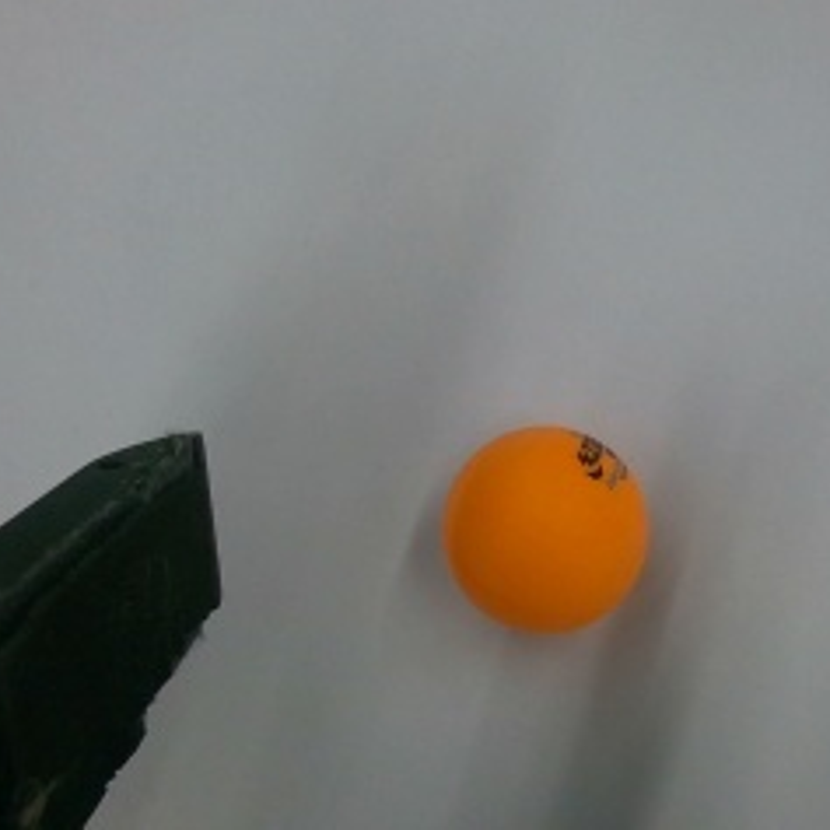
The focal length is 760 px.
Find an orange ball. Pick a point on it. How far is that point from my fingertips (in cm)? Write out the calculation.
Where the fingertips would meet: pixel (583, 460), depth ~ 11.4 cm
Orange ball: pixel (548, 506), depth ~ 14.0 cm
Ahead = object depth - fingertip depth = 14.0 - 11.4 = 2.6 cm
Right of the fingertips ~ -0.4 cm
Down from the fingertips ~ 1.0 cm
Distance = sqrt(ahead**2 + right**2 + down**2) = sqrt(2.6**2 + (-0.4)**2 + 1.0**2) = 2.8 cm
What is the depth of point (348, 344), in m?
0.199
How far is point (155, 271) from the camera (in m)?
0.214
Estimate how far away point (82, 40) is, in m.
0.244
